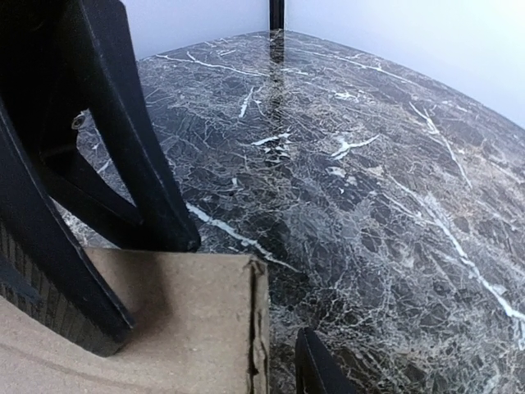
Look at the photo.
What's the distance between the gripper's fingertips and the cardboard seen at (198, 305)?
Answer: Distance is 54 mm.
